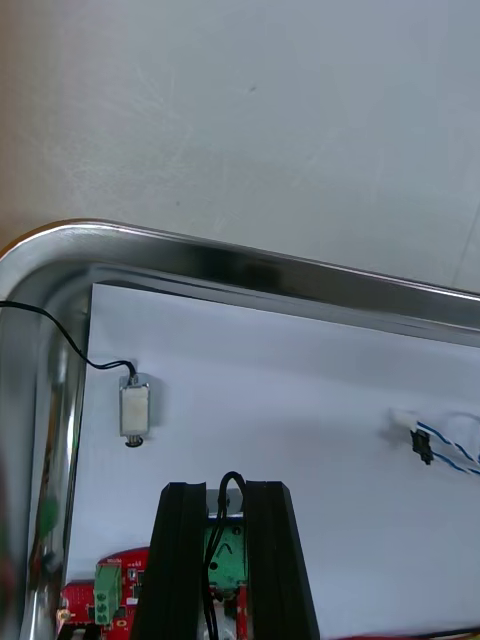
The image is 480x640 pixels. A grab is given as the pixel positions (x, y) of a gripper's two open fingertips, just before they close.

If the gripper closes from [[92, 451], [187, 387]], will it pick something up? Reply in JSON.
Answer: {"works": false, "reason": "slips"}

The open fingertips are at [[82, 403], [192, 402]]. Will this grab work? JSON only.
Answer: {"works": true}

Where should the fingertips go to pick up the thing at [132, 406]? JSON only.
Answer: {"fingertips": [[96, 401], [179, 400]]}

